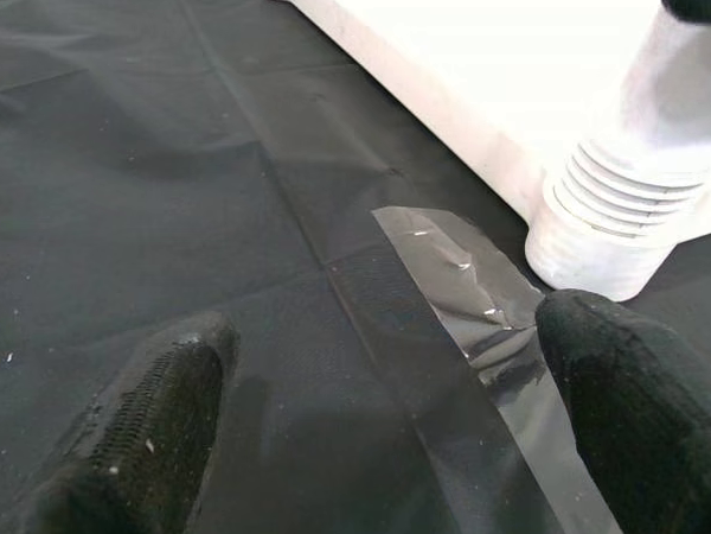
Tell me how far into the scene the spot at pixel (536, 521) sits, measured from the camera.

I'd estimate 12.4 cm.

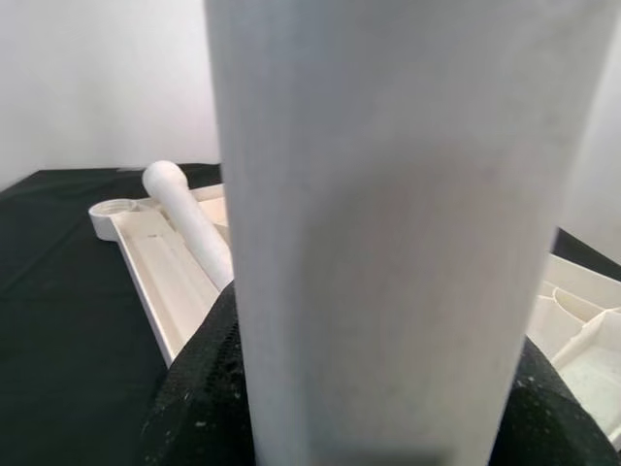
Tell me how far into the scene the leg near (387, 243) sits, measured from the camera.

I'd estimate 5.1 cm.

